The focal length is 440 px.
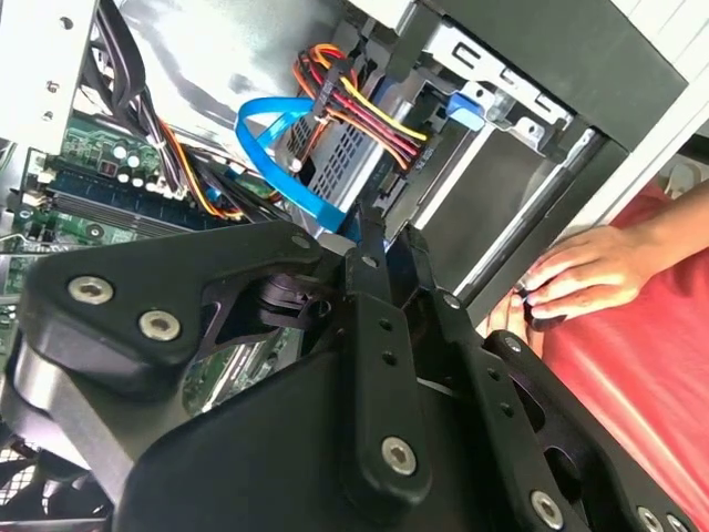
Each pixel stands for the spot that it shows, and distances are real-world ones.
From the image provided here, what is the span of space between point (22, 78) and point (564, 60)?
189 mm

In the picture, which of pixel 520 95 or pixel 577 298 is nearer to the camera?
pixel 520 95

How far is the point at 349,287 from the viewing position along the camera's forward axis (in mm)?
109

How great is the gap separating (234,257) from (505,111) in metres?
0.15

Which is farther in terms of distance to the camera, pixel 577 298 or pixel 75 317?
pixel 577 298

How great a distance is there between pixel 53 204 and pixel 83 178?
0.03 meters

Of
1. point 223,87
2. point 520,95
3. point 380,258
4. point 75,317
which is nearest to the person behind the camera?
point 75,317

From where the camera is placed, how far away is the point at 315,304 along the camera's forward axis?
12.0 centimetres

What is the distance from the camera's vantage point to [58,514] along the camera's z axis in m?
0.31

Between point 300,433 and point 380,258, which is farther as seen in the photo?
point 380,258

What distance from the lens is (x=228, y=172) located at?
0.28 m

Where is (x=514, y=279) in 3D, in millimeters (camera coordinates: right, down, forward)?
(89, 9, 241)

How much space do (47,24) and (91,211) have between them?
0.20 metres

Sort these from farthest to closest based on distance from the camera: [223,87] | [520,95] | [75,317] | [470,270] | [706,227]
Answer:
1. [706,227]
2. [223,87]
3. [470,270]
4. [520,95]
5. [75,317]

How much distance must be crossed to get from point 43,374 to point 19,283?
336mm

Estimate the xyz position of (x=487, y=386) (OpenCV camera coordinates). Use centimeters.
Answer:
(2.8, 2.5, 9.0)

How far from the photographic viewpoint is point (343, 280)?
0.11 metres

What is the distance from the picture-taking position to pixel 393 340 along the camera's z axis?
89mm

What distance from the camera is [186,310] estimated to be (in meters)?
0.08

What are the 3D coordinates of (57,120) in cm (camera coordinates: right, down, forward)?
(-9.8, -4.7, 14.4)

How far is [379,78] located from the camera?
0.22 meters

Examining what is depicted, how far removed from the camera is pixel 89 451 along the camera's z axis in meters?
0.07

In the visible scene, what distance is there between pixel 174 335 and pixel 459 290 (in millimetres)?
195
